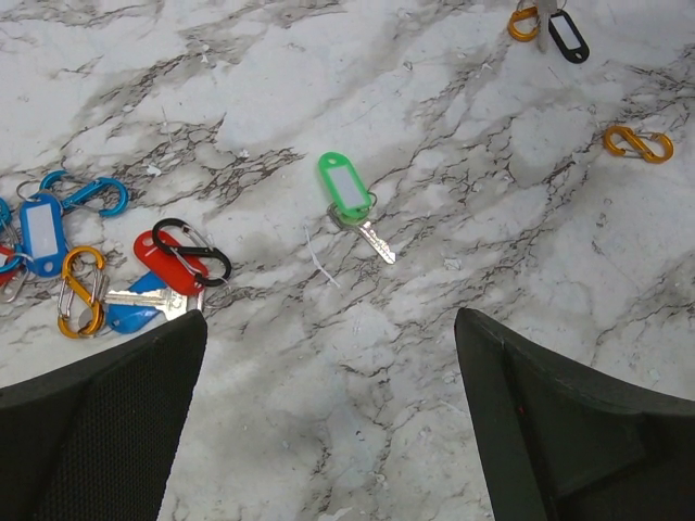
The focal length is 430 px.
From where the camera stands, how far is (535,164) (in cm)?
28.8

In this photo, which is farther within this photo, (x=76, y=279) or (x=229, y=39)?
(x=229, y=39)

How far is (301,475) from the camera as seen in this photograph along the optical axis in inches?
8.86

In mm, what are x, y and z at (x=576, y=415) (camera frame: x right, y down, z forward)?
(38, 25, 72)

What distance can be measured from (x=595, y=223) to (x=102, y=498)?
0.300 m

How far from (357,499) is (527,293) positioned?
156mm

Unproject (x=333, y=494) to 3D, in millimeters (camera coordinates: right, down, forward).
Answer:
(-9, 121, 225)

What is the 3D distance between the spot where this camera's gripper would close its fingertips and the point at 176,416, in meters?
0.057

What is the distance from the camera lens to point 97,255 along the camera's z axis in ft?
0.772

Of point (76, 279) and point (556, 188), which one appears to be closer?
point (76, 279)

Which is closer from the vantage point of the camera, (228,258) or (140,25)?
(228,258)

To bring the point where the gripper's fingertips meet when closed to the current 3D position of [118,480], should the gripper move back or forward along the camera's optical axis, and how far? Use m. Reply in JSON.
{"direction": "back", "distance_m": 0.059}

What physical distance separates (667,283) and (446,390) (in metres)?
0.166

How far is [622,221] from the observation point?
0.284 metres

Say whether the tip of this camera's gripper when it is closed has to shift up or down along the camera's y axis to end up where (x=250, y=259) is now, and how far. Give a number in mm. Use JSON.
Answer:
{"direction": "up", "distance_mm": 22}

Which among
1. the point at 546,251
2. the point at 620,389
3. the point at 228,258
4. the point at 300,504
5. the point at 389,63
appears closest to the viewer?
the point at 620,389

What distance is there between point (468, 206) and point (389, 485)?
173 millimetres

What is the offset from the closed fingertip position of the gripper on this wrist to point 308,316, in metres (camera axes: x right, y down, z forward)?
(-0.017, 0.010, 0.098)

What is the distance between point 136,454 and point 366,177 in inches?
8.27

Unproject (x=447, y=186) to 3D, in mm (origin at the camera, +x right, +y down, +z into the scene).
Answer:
(63, -52, 277)

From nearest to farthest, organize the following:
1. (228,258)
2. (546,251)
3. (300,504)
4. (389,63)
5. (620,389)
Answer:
1. (620,389)
2. (300,504)
3. (228,258)
4. (546,251)
5. (389,63)

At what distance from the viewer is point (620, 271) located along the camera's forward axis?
0.275 metres

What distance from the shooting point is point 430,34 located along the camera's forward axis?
30.7cm

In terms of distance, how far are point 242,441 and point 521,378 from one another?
0.581ft

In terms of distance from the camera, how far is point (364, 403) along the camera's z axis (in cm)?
23.8

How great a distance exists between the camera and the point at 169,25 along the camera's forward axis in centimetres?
28.6

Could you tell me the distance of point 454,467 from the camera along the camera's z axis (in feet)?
0.768
